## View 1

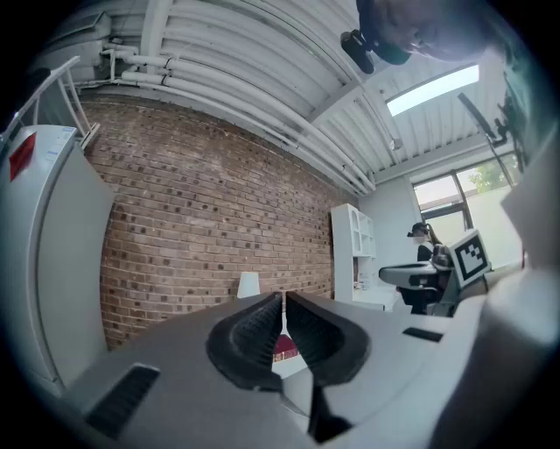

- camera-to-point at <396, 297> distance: 4.0 ft
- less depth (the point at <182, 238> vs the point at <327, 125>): The point at <182, 238>
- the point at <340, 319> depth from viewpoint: 0.2 ft
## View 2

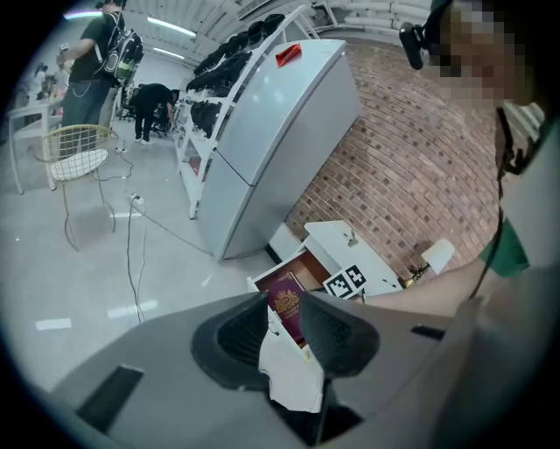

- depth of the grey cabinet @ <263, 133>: 1.8 ft
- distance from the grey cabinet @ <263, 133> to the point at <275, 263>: 3.6 ft
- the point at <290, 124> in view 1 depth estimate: 4.6 ft
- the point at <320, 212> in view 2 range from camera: 3.4 ft
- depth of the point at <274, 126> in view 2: 1.6 ft
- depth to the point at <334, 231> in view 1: 5.4 ft
